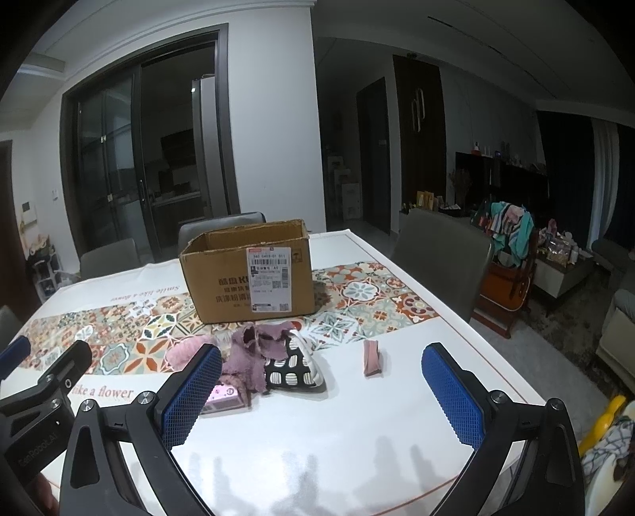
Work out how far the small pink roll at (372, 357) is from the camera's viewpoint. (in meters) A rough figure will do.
It's 0.31 meters away.
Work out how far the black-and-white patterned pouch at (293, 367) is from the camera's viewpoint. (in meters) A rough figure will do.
It's 0.29 meters away.
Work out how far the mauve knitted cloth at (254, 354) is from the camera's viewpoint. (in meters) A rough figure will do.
It's 0.33 meters away.
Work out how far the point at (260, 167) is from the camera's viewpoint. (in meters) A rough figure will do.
It's 1.47 meters away.
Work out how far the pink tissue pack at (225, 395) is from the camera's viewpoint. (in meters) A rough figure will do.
It's 0.26 meters away.
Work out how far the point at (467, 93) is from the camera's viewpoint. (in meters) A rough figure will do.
It's 2.13 meters away.
